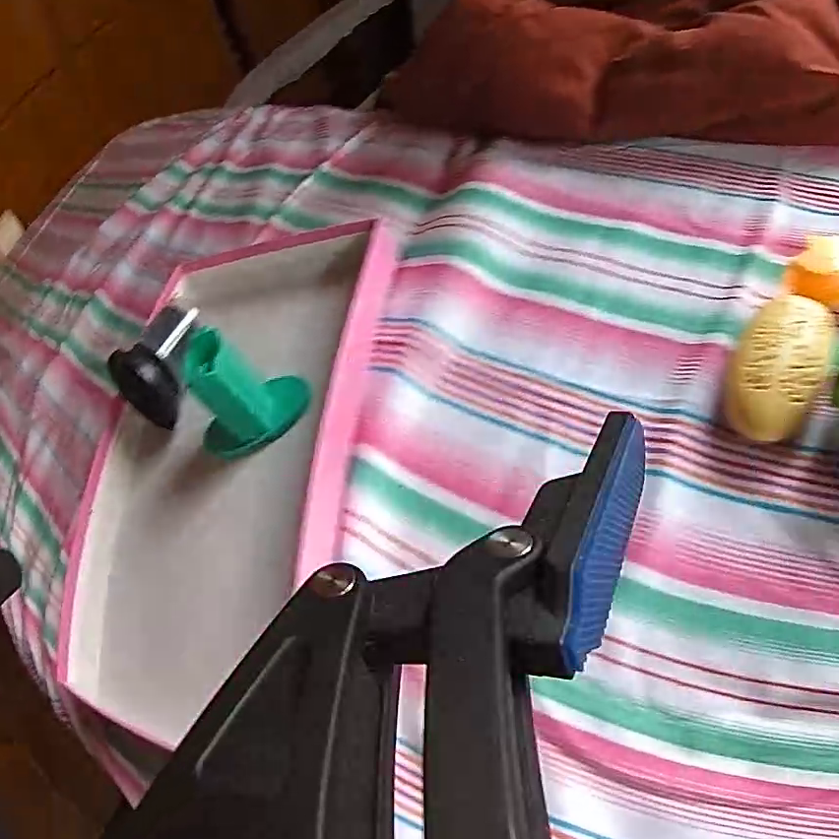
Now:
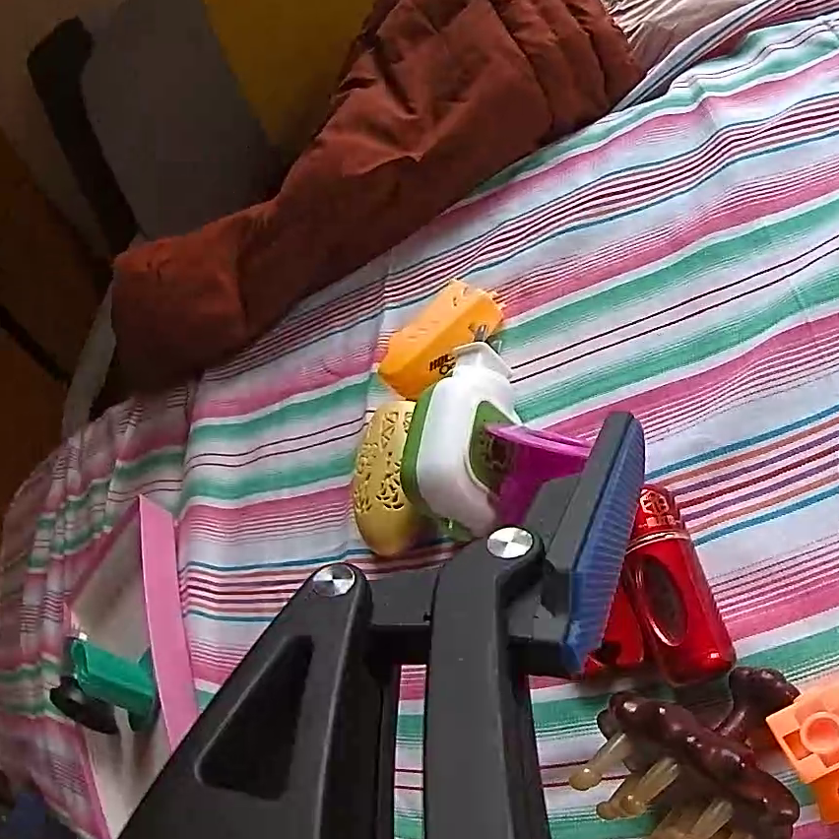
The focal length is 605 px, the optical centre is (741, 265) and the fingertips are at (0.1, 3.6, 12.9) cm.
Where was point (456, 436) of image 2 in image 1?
out of view
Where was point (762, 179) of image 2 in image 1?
out of view
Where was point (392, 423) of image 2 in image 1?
[804, 319]
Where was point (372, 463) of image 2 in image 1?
[776, 347]
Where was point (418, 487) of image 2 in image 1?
out of view
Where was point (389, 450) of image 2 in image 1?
[799, 343]
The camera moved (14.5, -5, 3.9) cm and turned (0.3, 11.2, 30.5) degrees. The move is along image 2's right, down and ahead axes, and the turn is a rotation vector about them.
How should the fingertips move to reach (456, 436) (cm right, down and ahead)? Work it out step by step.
Match in image 1: out of view, so can't triangulate
Depth by eye ≈ 19.6 cm
Right of the camera ≈ -10.3 cm
Down from the camera ≈ 6.2 cm
From the fingertips = (right, down, depth) - fingertips = (-10.3, 6.2, 19.6) - (0.1, 3.6, 12.9) = (-10.4, 2.6, 6.7) cm
Between the fingers? no
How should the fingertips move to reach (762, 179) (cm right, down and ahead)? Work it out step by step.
Match in image 1: out of view, so can't triangulate
Depth by eye ≈ 31.1 cm
Right of the camera = (x - centre x) * depth / focal length = (762 - 741) * 31.1 / 605 = 1.1 cm
Down from the camera = (y - centre y) * depth / focal length = (179 - 265) * 31.1 / 605 = -4.4 cm
From the fingertips = (right, down, depth) - fingertips = (1.1, -4.4, 31.1) - (0.1, 3.6, 12.9) = (1.0, -8.0, 18.2) cm
Between the fingers? no
